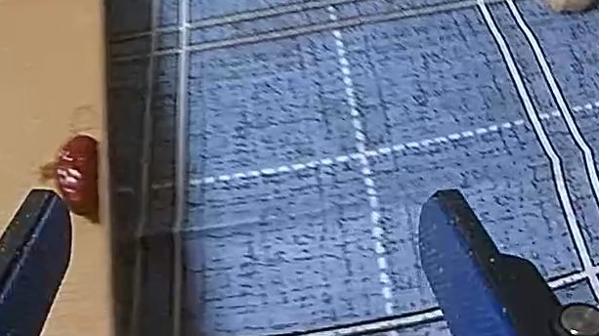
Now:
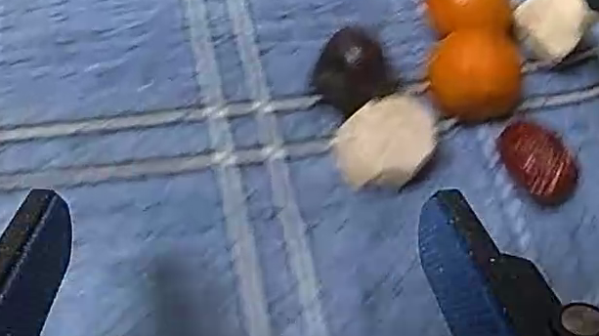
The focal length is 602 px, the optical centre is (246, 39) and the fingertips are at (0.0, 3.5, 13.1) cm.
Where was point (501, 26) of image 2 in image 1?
out of view
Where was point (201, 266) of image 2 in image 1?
[479, 52]
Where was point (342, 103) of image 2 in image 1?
out of view
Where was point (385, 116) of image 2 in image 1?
out of view
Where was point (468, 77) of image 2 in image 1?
out of view
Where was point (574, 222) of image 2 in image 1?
out of view
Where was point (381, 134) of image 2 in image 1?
out of view
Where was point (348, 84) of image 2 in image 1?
out of view
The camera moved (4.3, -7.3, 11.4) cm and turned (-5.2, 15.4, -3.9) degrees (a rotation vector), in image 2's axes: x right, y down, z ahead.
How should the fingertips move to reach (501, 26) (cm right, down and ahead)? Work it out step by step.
Same point in image 1: out of view, so can't triangulate
Depth by eye ≈ 18.8 cm
Right of the camera ≈ 8.5 cm
Down from the camera ≈ -0.4 cm
From the fingertips = (right, down, depth) − fingertips = (8.5, -0.4, 18.8) − (0.0, 3.5, 13.1) = (8.5, -3.9, 5.7) cm
Would closing now pinch that exact spot? no
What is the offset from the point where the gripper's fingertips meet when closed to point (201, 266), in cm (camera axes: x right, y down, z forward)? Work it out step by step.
Same point in image 1: (479, 52)
Lens distortion: large, but it mostly cancels out here
Without the rotation = (479, 52) rotated by (5.2, -15.4, 3.9) degrees = (307, 7)
Shift in y = 7 − 266 = -259 px
Pixels from centre = 7 − 39 = -32 px
Depth = (focal length × move down − pixels from centre × move ahead) / shift = (602 × (-7.3) − (-32) × 11.4) / (-259) = (-4394.6 − (-364.8)) / (-259) = -4029.8 / (-259) = 15.6 cm
Right of the camera ≈ -1.2 cm
Down from the camera ≈ 6.2 cm
From the fingertips = (right, down, depth) − fingertips = (-1.2, 6.2, 15.6) − (0.0, 3.5, 13.1) = (-1.2, 2.7, 2.5) cm
Would closing now pinch that exact spot? no
